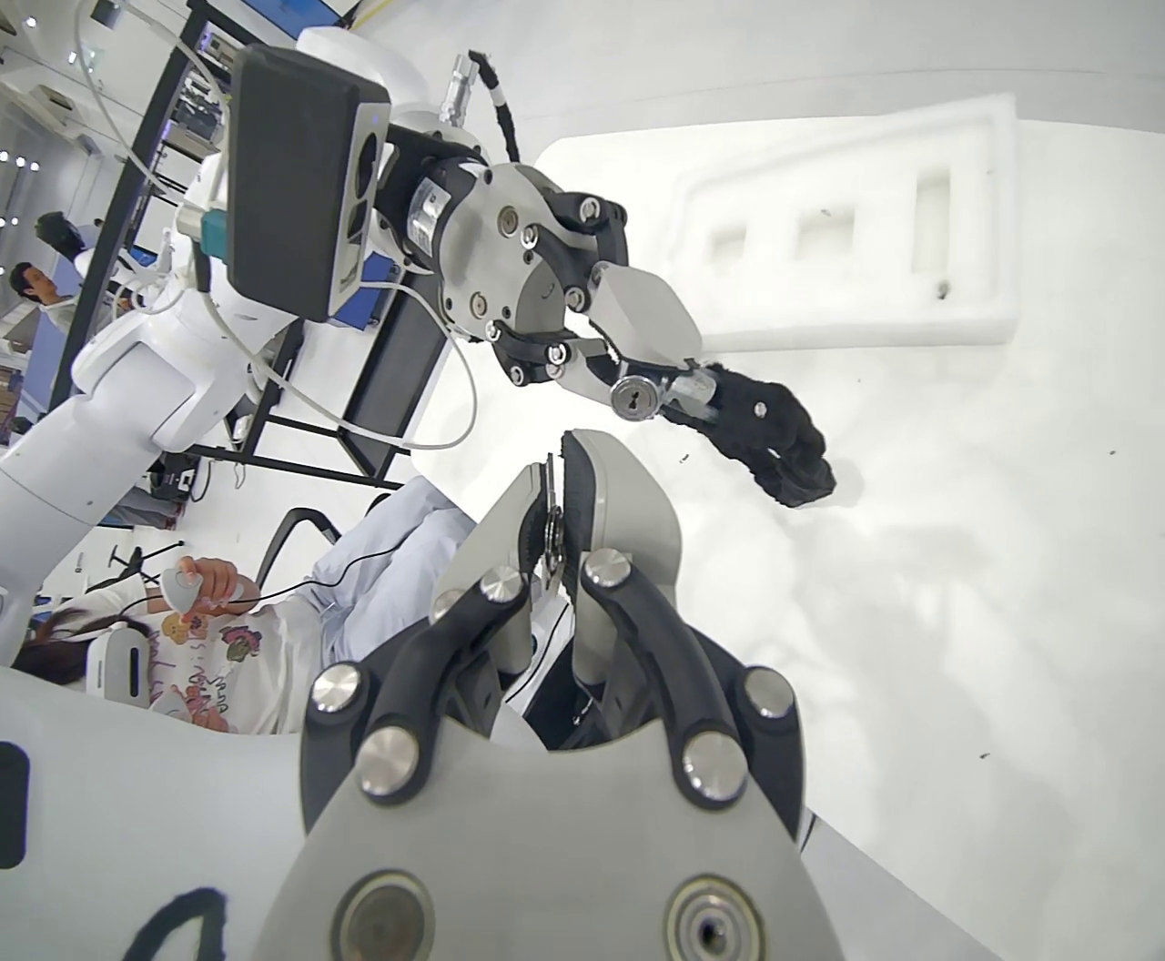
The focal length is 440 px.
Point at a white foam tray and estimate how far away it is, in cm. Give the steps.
Position in the image: (865, 265)
Edges: (665, 229), (1014, 219)
Span in pixels = √((1014 - 665)² + (229 - 219)²) = 349 px
Actual span ≈ 31.2 cm
Distance = focal length × actual span / span in pixels = 440 × 31.2 / 349 = 39.3 cm
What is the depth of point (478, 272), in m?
0.202
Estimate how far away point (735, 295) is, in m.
0.427
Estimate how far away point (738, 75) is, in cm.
119.0
